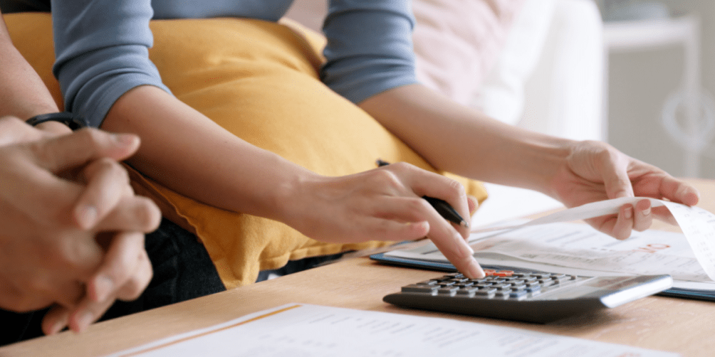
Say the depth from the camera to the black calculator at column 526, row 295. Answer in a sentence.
Its depth is about 0.584 meters.
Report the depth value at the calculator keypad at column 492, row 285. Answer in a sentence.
It's 0.609 meters away.
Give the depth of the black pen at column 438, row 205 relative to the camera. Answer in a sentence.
The black pen at column 438, row 205 sits about 0.668 meters away.
